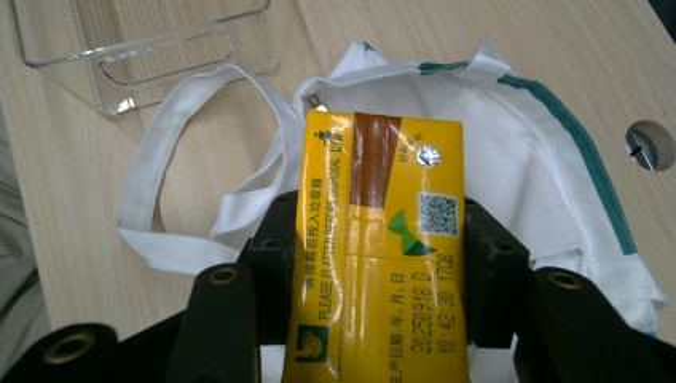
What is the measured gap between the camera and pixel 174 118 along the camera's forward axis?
27.6cm

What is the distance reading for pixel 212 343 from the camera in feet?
0.167

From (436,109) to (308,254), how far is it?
22.9 cm

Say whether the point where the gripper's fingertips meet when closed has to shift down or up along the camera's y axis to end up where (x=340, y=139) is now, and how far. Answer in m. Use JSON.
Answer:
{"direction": "up", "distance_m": 0.019}

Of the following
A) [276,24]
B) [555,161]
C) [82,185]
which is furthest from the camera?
[276,24]

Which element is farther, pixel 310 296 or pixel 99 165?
pixel 99 165

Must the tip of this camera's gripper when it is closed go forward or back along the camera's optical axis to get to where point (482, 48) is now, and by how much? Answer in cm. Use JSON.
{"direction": "forward", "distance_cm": 11.6}

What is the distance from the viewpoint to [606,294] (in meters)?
0.216

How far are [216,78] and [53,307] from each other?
204 millimetres

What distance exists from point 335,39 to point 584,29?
0.245m

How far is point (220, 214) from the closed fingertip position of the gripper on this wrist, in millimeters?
138

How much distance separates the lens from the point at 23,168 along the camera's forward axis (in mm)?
268

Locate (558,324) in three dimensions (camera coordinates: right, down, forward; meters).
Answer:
(0.035, 0.021, 0.055)

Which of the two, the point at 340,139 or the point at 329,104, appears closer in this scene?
the point at 340,139

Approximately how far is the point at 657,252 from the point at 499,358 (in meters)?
0.185

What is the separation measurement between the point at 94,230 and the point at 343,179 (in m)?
0.259

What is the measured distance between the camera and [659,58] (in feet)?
1.101

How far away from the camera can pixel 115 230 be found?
0.263 metres

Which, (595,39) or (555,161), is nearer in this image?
(555,161)

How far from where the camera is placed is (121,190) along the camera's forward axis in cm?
27.0

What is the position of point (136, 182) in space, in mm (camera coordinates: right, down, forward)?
(-152, -6, 261)

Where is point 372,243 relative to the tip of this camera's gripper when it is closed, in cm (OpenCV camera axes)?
(-0.1, 0.5, -3.3)

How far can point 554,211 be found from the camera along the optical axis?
227 millimetres

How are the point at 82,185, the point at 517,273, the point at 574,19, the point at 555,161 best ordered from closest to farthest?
the point at 517,273, the point at 555,161, the point at 82,185, the point at 574,19

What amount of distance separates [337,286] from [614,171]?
1.115 ft

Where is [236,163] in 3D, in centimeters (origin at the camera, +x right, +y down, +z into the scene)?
(-8.2, -2.3, 28.2)

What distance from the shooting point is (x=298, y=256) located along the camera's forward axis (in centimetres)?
8.0
